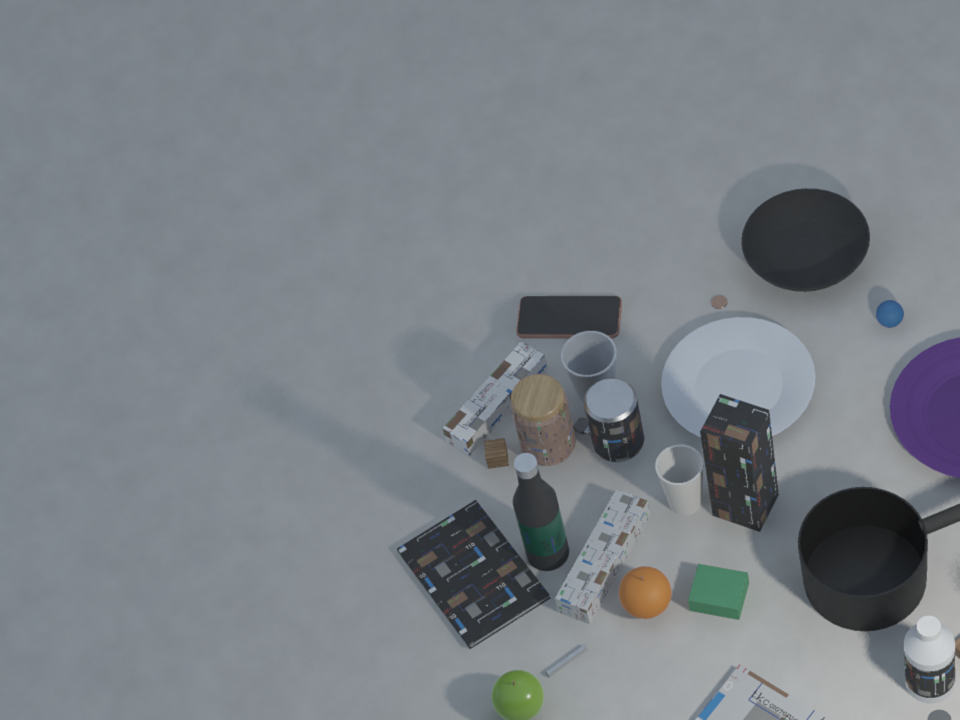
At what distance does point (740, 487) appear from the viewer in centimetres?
357.6

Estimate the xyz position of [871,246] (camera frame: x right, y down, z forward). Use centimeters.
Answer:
(57.3, -16.6, 390.1)

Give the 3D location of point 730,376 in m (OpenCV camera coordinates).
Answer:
(0.357, 0.024, 3.802)

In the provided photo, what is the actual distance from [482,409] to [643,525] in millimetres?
296

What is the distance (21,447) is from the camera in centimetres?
392.5

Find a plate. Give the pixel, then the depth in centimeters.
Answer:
[738,371], 380.5 centimeters

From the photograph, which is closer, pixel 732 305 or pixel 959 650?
pixel 959 650

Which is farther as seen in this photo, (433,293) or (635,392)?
(433,293)

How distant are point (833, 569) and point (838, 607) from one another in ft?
0.336

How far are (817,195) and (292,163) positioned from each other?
827mm

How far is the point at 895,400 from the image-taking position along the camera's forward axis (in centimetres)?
371.8

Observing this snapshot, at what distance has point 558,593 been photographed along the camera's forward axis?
359.9 cm

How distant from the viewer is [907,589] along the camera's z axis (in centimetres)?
348.3

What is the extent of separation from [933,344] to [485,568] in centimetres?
71.6

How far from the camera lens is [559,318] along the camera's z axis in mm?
3901

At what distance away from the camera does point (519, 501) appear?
3551 millimetres

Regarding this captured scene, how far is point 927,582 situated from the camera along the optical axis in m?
3.569

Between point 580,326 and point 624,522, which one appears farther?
point 580,326
